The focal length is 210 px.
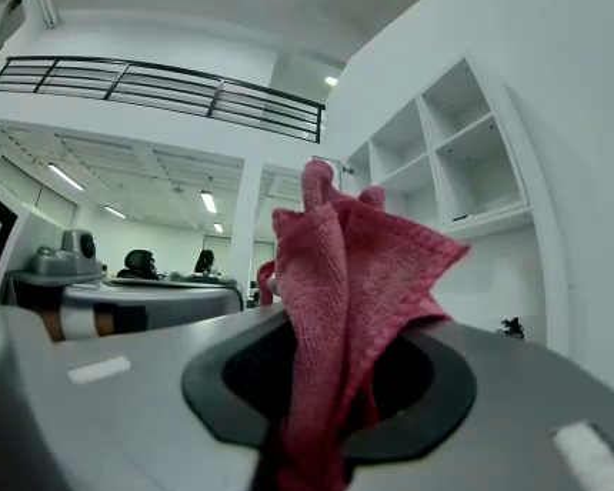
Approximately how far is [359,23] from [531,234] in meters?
4.515

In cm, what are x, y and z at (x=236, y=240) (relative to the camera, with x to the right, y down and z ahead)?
(-73.5, -3.8, 224.5)

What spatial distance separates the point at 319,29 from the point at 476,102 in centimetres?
403.2

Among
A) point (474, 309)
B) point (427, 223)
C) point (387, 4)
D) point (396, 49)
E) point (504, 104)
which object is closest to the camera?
point (504, 104)

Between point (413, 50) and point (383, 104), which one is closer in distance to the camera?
point (413, 50)

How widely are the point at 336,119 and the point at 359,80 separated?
58.3 cm

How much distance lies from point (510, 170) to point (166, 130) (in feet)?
10.044

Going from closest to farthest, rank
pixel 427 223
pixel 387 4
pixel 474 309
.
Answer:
pixel 474 309 → pixel 427 223 → pixel 387 4

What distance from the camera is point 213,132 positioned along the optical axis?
89.22 inches

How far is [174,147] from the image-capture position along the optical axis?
2165mm

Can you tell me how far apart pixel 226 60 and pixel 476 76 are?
4.010 m

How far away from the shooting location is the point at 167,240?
5.837m

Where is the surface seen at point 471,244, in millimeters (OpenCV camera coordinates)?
(668, 26, 744)

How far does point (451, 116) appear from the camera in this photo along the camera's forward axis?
737 mm

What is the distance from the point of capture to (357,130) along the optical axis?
1741 mm

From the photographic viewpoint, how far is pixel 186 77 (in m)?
2.434

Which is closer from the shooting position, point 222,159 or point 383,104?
point 383,104

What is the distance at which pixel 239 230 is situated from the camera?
7.439 feet

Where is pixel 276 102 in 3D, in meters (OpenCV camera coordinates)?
(-0.509, -2.083, 2.728)

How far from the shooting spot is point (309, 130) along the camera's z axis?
2828 mm

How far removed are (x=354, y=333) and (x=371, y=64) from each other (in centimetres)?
233.2

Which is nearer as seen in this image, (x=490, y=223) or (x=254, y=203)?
(x=490, y=223)

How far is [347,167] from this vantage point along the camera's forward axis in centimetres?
133.0
